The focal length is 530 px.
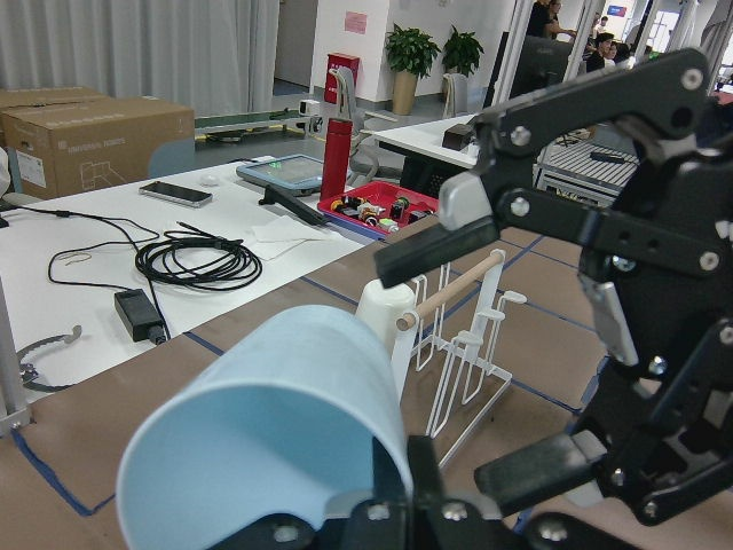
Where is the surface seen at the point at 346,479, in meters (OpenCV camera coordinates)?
(-0.008, 0.069, 0.181)

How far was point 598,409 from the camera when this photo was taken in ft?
0.640

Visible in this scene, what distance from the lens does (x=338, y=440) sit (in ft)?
0.643

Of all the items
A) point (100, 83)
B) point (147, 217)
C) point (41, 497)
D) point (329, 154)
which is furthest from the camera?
point (100, 83)

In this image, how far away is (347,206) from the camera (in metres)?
1.341

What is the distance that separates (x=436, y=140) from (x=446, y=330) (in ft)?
5.353

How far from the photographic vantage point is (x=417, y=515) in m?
0.123

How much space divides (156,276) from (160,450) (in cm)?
87.6

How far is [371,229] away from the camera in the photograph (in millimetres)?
1237

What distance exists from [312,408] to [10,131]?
3.041 metres

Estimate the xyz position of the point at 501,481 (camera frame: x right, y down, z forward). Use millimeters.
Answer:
(47, 73, 190)

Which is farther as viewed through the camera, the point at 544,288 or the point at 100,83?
the point at 100,83

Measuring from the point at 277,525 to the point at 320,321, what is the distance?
84mm

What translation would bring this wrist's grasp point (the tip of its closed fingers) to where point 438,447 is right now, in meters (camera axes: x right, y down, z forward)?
(0.066, 0.136, 0.445)

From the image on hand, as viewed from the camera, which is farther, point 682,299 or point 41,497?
point 41,497

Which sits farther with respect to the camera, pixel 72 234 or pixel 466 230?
pixel 72 234

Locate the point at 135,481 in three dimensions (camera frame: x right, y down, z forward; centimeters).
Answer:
(-6.2, 5.5, 14.2)

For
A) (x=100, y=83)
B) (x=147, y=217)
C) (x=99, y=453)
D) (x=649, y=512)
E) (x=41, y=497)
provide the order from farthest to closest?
1. (x=100, y=83)
2. (x=147, y=217)
3. (x=99, y=453)
4. (x=41, y=497)
5. (x=649, y=512)

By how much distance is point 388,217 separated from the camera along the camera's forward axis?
1374 millimetres

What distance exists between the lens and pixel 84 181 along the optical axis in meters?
2.698

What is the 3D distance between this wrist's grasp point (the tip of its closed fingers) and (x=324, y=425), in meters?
0.053

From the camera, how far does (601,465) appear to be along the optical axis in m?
0.189

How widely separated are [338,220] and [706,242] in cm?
113.2

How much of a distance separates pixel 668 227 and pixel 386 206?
4.205 feet

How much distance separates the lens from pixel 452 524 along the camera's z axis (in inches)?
4.31

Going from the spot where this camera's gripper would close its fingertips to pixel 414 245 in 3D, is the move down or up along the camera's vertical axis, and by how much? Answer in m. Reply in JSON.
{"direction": "up", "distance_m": 0.067}

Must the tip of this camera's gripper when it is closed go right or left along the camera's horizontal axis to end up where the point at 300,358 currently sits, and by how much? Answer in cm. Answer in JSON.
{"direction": "left", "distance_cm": 3.1}
